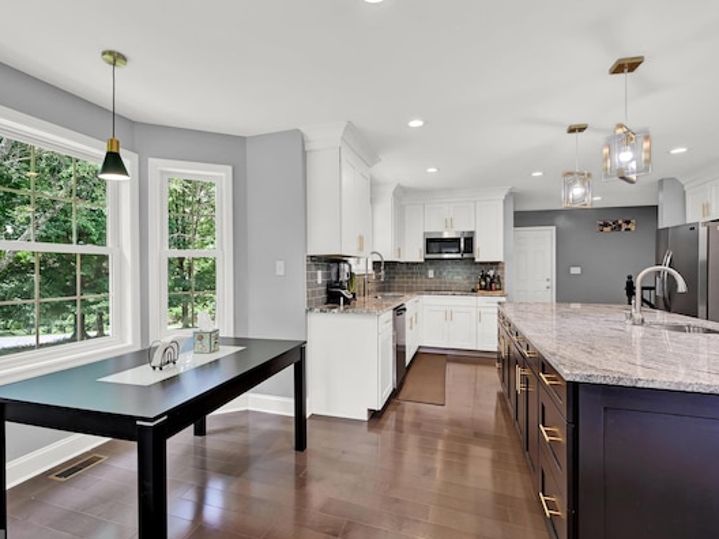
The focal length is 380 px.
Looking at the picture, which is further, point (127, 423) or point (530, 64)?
point (530, 64)

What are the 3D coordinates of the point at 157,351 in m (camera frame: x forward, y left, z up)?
(1.82, 1.00, -0.41)

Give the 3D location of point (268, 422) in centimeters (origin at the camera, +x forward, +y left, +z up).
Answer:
(300, 73, -123)

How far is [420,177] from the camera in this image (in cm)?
481

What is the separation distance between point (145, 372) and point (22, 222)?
140 cm

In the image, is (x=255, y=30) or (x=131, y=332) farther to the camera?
(x=131, y=332)

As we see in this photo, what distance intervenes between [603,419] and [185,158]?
3.23 m

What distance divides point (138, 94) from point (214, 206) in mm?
1020

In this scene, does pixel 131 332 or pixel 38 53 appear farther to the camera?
pixel 131 332

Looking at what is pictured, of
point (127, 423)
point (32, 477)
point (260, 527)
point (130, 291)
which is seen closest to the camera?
point (127, 423)

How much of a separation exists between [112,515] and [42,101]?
2434mm

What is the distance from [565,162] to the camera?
13.6 ft

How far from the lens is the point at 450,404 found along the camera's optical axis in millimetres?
3457

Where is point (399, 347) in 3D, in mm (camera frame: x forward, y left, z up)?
(3827, -400, -793)

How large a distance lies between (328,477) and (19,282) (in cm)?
222

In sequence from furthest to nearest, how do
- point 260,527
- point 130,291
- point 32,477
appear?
1. point 130,291
2. point 32,477
3. point 260,527

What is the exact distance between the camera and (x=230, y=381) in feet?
5.52

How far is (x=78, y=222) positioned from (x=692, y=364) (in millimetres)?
3474

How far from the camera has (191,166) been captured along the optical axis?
309 centimetres

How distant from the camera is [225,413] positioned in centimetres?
316

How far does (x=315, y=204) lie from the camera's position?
10.5ft

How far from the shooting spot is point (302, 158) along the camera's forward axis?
3150 millimetres

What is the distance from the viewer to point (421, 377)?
4.33m
